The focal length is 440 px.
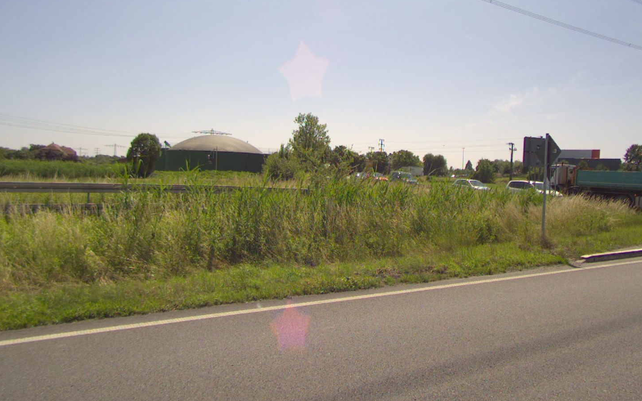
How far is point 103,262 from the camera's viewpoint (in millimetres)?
7125

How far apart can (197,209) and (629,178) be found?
25.4 metres

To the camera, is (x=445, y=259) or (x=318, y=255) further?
(x=318, y=255)

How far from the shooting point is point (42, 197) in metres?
13.9

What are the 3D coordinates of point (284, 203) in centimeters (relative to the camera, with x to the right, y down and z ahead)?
(-85, 6, 1007)

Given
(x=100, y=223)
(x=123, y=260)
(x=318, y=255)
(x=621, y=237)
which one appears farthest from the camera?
(x=621, y=237)

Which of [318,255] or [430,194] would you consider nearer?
[318,255]

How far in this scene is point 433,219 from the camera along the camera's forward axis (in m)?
11.5

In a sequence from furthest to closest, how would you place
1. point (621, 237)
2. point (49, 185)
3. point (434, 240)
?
point (49, 185) > point (621, 237) > point (434, 240)

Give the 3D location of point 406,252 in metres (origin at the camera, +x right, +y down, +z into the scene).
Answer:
(1.84, 1.07, 9.45)

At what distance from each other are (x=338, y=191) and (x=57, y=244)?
19.4 ft

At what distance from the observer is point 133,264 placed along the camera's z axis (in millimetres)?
7274

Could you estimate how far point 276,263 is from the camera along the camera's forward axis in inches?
318

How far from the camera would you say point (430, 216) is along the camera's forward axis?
1188cm

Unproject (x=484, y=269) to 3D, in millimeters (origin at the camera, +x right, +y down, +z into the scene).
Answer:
(3028, 1234, 8205)

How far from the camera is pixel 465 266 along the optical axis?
8.16 metres

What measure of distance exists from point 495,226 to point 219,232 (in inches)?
313

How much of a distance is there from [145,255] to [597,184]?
2860 centimetres

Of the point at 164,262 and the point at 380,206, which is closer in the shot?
the point at 164,262

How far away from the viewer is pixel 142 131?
75161mm

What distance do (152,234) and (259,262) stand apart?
6.63 ft

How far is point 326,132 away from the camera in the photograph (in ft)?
239

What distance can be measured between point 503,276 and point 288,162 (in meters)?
41.2
